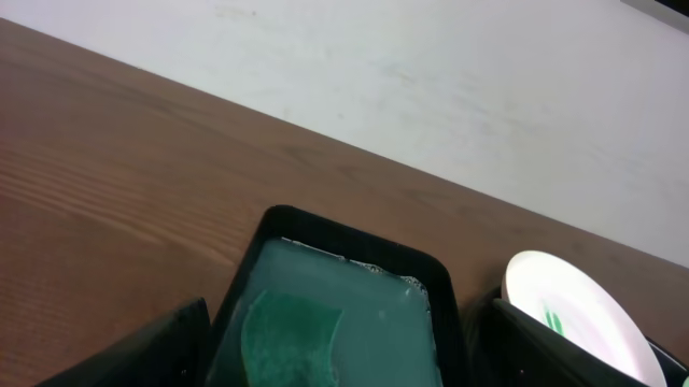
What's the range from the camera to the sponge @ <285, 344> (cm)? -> 24.1 centimetres
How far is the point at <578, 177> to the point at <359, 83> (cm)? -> 44.0 centimetres
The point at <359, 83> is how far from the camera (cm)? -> 55.9 centimetres
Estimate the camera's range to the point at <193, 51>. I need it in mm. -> 538 millimetres
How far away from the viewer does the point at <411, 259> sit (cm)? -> 34.9 centimetres
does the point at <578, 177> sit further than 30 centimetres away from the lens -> yes
